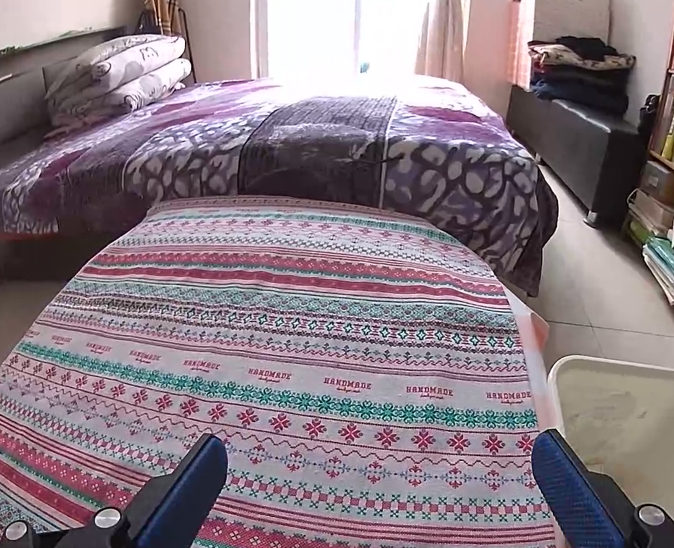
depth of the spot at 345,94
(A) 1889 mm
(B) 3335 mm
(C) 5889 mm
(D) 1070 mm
D
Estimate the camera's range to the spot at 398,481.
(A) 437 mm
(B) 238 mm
B
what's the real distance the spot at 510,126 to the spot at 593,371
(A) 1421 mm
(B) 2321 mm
B
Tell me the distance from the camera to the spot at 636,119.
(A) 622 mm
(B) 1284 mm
B
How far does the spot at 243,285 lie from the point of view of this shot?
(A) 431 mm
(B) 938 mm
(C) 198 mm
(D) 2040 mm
A
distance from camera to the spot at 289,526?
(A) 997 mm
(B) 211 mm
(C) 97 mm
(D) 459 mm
B
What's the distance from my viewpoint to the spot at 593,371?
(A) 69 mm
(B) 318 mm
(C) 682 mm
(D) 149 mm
B
